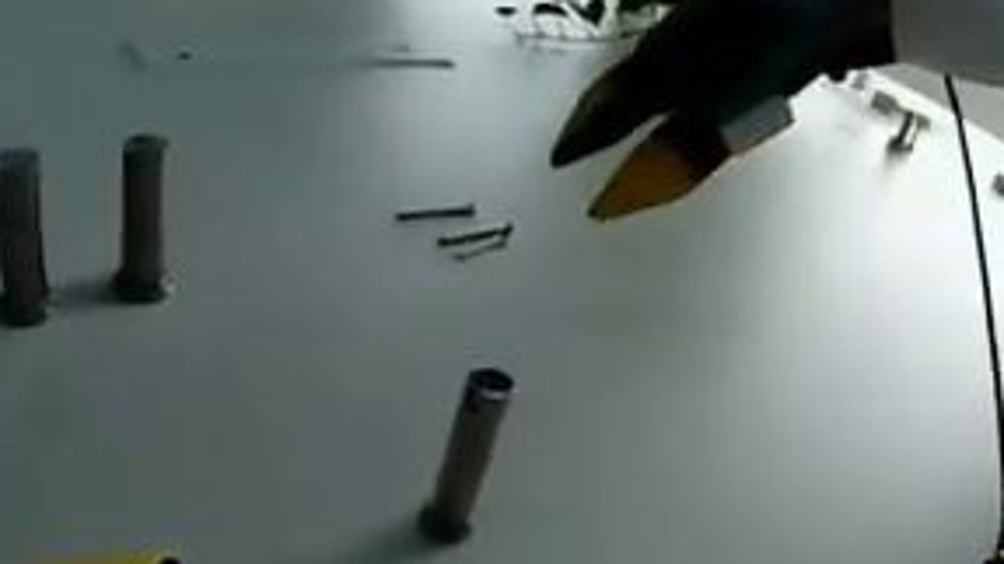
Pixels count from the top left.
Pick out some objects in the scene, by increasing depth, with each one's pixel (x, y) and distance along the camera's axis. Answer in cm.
- dark metal cylinder: [484, 397]; 19.8 cm
- dark metal cylinder: [141, 274]; 26.1 cm

